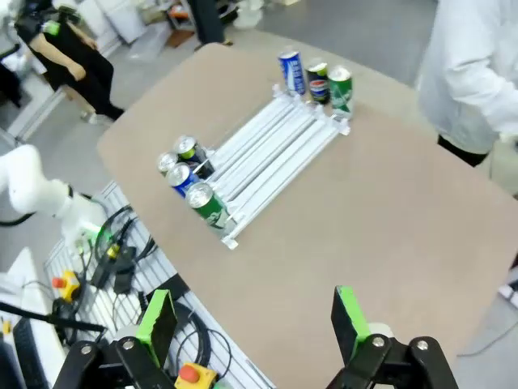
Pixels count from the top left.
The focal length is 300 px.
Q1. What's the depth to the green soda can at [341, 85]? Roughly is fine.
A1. 57 cm

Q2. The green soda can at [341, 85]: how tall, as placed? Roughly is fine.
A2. 13 cm

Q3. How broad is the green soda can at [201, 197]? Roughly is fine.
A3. 5 cm

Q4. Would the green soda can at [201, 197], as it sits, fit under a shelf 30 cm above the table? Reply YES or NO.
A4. YES

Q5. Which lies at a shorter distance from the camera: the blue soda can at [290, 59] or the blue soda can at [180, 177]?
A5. the blue soda can at [180, 177]

